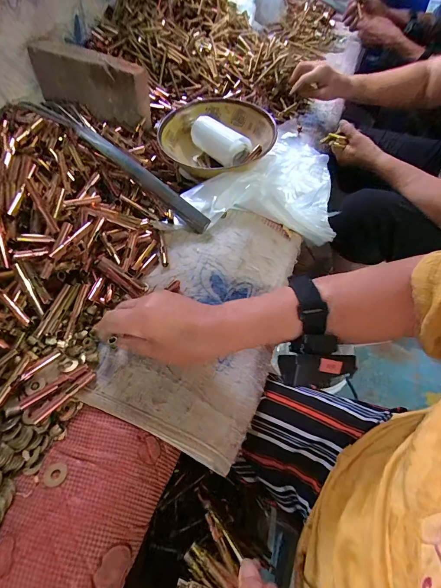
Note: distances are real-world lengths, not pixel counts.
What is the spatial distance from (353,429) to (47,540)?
12.71 inches

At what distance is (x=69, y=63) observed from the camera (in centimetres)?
58.6

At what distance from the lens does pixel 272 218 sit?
0.523 m

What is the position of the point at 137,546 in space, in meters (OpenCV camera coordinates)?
(-0.073, 0.222, 0.278)

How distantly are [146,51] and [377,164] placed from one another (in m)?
0.585

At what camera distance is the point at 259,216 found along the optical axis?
51.4 cm

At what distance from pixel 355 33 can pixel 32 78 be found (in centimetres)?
102.4

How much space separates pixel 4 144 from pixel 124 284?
233mm

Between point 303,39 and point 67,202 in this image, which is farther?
point 303,39

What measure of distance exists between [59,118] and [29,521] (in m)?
0.459

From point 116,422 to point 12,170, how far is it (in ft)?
0.982

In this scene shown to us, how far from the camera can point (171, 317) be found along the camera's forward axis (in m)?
0.300

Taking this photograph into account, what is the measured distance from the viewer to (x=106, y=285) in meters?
0.376

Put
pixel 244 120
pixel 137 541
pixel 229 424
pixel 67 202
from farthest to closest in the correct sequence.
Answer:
pixel 244 120 > pixel 67 202 > pixel 229 424 > pixel 137 541

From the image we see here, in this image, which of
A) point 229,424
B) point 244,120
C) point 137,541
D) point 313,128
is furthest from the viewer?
point 313,128

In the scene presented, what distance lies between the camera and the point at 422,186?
60.0cm

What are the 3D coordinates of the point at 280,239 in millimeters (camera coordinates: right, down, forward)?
(98, -89, 516)

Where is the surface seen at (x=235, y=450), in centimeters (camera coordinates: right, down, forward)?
(1.6, 16.6, 33.6)

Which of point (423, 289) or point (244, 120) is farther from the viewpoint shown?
point (244, 120)

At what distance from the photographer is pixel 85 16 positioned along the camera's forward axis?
0.727m

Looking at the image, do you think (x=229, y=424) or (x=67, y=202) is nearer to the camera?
(x=229, y=424)

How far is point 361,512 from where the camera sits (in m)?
0.285

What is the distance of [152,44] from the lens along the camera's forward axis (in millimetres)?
749
